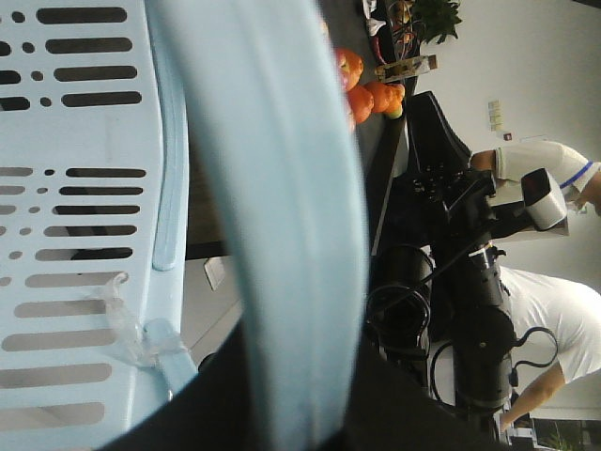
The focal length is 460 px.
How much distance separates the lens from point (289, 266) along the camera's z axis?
57mm

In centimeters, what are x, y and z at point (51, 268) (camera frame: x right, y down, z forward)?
(-12.3, 3.3, 24.3)

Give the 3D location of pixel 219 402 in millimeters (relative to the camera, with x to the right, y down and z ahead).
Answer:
(-10, 29, 69)

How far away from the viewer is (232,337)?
0.080 m

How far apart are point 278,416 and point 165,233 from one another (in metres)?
0.218

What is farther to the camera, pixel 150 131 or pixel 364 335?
pixel 364 335

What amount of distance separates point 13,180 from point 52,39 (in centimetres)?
8.6

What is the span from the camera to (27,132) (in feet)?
0.924

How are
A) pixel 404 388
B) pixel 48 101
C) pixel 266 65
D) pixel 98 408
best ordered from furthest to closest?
pixel 48 101
pixel 98 408
pixel 404 388
pixel 266 65

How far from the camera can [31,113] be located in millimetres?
283

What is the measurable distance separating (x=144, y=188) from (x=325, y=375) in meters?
0.243

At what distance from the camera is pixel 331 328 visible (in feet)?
0.204

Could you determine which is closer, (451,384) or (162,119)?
(162,119)

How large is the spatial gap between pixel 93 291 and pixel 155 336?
0.040 meters

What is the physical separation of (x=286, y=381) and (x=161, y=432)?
18 millimetres

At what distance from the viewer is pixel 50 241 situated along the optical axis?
10.05 inches

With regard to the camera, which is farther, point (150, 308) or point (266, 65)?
point (150, 308)

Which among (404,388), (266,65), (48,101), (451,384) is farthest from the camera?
(451,384)

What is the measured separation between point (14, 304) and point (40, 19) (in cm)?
16.3

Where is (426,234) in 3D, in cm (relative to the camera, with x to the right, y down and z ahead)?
(12.0, 2.6, 40.5)

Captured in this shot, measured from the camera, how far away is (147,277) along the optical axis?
250 mm

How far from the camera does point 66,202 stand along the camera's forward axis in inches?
10.79

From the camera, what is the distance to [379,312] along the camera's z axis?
1.409 feet
